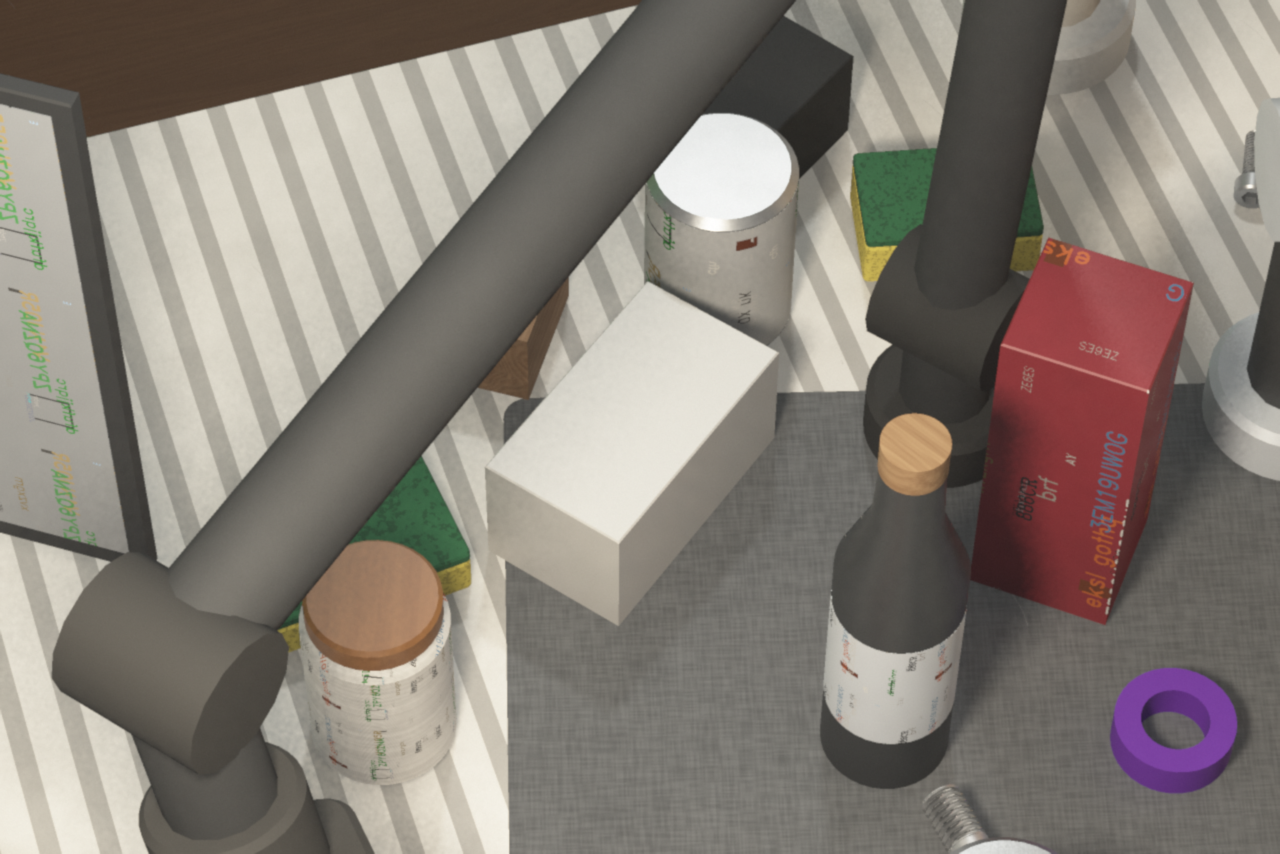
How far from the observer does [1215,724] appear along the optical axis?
178.1 cm

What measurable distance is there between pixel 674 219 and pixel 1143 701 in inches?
12.50

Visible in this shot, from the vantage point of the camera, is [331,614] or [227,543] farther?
[331,614]

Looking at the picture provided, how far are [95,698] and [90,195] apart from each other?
22.1 cm

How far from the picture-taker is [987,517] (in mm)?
1803

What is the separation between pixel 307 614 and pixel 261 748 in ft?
0.96

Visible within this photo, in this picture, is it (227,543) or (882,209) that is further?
(882,209)

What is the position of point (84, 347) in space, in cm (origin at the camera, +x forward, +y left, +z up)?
(157.2, 22.6, 3.2)

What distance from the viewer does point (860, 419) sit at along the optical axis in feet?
6.25

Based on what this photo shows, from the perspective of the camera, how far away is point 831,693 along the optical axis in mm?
1748

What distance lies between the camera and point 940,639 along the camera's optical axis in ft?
5.54

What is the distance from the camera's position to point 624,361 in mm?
1837

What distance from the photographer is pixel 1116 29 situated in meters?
2.01

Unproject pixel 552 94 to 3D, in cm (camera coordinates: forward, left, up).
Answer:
(202.8, 4.6, 17.4)

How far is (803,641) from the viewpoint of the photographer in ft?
6.00

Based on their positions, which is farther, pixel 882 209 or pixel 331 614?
pixel 882 209

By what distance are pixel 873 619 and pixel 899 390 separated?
224 mm

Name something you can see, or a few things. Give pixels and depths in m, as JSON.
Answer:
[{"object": "box", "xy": [1077, 428], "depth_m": 1.724}, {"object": "jar", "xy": [379, 664], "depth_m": 1.697}]
